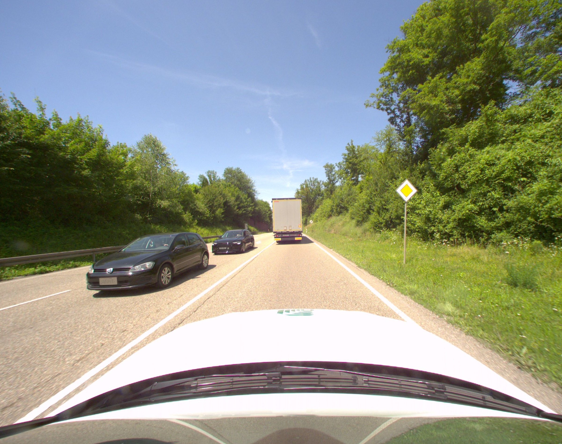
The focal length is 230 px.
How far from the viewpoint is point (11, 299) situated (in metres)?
5.72

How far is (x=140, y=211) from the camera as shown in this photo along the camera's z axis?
939 inches

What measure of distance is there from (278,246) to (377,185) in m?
11.3

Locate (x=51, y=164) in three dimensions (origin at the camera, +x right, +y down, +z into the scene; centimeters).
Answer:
(-1468, -368, 1540)

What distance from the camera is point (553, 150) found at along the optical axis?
6.94m

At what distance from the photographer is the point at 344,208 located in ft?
101

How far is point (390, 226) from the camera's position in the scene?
16.7m

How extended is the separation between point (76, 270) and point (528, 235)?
17440 mm

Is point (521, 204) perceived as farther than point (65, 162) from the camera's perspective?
No

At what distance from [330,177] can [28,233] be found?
170ft

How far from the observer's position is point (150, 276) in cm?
568

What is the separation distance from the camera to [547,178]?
6716mm

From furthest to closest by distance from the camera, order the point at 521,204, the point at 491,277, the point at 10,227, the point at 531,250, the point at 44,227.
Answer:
1. the point at 44,227
2. the point at 10,227
3. the point at 521,204
4. the point at 531,250
5. the point at 491,277

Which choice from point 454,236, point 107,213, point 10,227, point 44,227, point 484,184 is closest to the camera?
point 484,184

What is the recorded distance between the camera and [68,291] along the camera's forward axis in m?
6.15

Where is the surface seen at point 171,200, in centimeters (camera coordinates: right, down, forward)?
(-1157, -221, 2486)

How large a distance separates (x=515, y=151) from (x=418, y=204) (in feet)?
15.3

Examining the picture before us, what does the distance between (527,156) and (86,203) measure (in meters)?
24.2

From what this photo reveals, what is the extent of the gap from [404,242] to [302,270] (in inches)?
304

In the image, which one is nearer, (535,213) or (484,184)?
(535,213)

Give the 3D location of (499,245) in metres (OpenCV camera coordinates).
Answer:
(7.45, 0.78, 7.33)

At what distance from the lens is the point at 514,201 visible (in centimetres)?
719

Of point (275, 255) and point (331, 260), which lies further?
point (275, 255)
